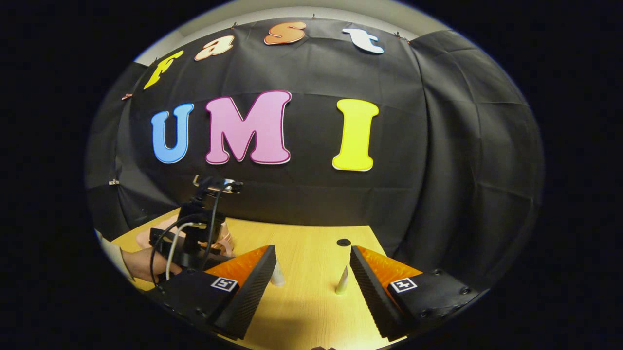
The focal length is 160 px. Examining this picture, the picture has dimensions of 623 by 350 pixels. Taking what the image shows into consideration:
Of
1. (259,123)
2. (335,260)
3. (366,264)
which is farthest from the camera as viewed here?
(259,123)

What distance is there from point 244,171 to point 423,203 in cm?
79.7

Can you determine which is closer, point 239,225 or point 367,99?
point 367,99

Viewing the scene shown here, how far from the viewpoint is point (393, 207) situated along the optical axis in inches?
24.66

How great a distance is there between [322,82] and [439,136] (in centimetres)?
56.3

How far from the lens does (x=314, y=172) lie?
0.568m

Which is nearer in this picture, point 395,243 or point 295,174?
point 295,174

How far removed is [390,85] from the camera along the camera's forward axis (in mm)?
499

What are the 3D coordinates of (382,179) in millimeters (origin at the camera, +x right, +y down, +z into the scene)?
(286, -1, 588)

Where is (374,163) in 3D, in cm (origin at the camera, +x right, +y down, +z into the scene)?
(24.1, -7.2, 56.9)

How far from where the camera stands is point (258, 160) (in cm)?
53.8

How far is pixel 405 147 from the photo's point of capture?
55.9 centimetres

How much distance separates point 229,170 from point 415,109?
0.862 metres

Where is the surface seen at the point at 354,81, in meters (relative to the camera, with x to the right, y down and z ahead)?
(0.166, -0.446, 0.490)

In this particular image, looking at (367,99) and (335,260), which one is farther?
(367,99)

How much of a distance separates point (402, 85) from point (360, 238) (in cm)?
79.7

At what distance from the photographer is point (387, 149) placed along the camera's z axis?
55.8 cm

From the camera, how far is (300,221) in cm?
65.6

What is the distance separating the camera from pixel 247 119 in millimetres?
488

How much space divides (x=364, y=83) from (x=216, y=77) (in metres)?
0.634

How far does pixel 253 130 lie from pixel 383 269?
1.844 ft

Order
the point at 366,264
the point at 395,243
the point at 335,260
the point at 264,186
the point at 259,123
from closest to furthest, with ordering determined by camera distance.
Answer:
the point at 366,264 < the point at 335,260 < the point at 259,123 < the point at 264,186 < the point at 395,243

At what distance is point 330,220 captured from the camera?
653 mm
